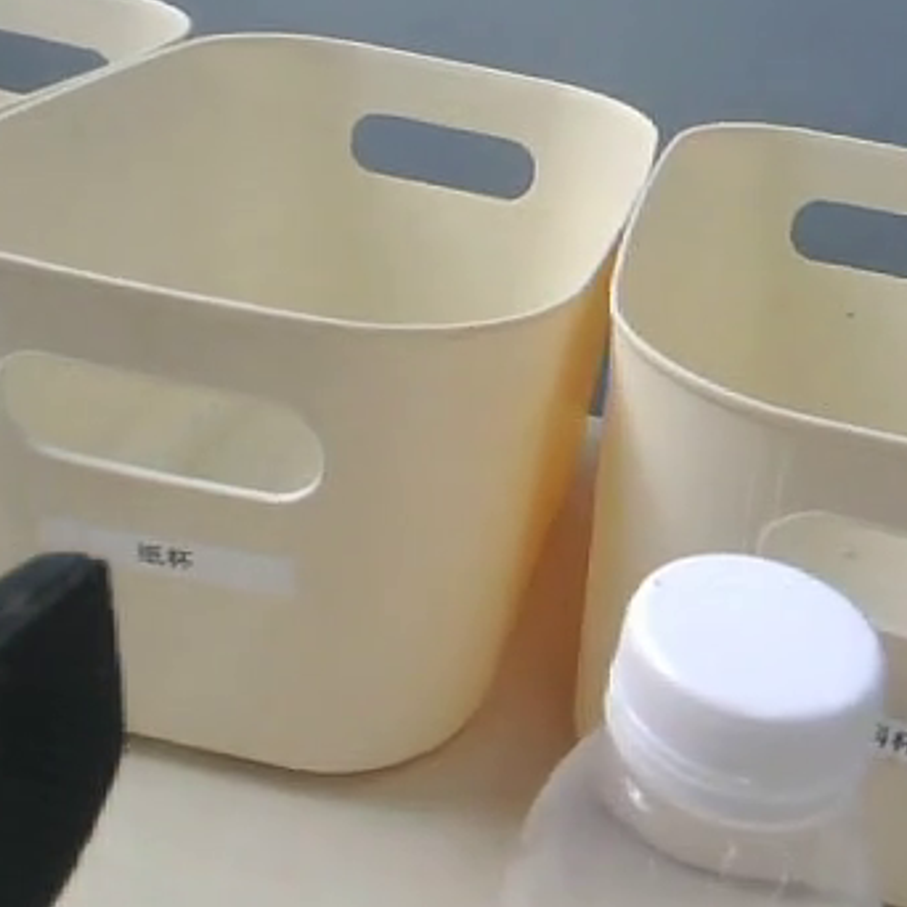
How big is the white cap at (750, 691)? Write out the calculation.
Real span ≈ 3.7 cm
Edge pixels: (614, 666), (875, 714)
Span in pixels = √((875 − 614)² + (714 − 666)²) = 265 px
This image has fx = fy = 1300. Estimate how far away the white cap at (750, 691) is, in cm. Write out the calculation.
Distance = focal length × real span ÷ span in pixels = 1300 × 3.7 ÷ 265 = 18.2 cm
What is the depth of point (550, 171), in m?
0.514
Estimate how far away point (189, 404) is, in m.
0.503
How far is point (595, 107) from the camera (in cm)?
50.1
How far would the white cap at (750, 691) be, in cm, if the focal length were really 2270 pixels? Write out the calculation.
Distance = focal length × real span ÷ span in pixels = 2270 × 3.7 ÷ 265 = 31.7 cm
